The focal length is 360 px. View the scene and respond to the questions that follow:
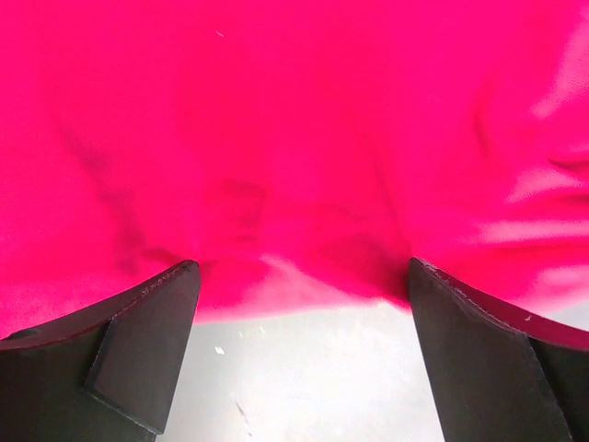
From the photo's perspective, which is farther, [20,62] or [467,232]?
[467,232]

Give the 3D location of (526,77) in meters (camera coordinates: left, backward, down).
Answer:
(-0.077, -0.121, -0.049)

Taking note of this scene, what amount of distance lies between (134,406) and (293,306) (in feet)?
0.287

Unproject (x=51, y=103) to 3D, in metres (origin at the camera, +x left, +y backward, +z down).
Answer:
(0.086, -0.122, -0.041)

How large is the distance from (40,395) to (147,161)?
0.291 ft

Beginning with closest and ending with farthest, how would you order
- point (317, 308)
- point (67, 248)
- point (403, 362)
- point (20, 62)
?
point (20, 62) < point (67, 248) < point (317, 308) < point (403, 362)

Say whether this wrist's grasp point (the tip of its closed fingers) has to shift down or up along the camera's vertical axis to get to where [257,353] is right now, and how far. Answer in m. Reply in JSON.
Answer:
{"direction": "down", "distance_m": 0.058}

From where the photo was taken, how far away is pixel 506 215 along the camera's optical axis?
14.2 cm

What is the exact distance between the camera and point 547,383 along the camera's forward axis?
0.063 meters

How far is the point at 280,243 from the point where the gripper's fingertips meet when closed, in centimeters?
1.4

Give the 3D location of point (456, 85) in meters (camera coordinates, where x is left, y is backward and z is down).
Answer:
(-0.054, -0.123, -0.047)

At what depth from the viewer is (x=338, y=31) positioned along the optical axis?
11.5 cm

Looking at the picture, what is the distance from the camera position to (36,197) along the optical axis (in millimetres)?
134

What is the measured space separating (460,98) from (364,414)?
0.219 metres

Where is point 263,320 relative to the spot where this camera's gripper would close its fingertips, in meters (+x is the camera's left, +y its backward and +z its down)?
(0.020, -0.046, 0.035)

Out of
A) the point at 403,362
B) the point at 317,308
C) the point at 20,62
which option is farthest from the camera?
the point at 403,362

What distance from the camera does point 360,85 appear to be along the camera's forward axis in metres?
0.122

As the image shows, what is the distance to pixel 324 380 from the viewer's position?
0.227m

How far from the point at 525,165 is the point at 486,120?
0.078ft

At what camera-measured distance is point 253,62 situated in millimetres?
119

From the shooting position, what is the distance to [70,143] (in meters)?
0.128

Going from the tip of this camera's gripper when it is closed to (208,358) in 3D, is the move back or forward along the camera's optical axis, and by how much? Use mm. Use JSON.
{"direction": "forward", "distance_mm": 62}

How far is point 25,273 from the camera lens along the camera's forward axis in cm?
14.5

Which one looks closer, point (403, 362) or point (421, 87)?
point (421, 87)

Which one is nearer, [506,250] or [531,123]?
[531,123]

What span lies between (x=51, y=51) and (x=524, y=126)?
6.41 inches

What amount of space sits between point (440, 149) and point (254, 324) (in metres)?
0.130
